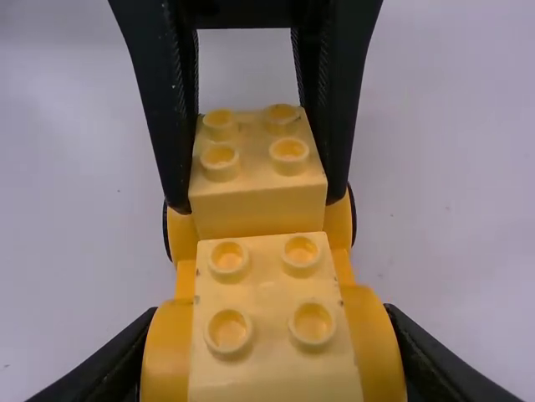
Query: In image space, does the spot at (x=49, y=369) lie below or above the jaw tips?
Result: below
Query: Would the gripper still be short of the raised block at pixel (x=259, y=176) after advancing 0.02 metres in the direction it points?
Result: no
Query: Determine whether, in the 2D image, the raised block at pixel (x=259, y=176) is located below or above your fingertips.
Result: above
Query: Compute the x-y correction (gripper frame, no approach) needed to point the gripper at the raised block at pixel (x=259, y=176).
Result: 0.003 metres to the left / 0.042 metres up
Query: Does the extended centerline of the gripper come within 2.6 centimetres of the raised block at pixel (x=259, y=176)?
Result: no
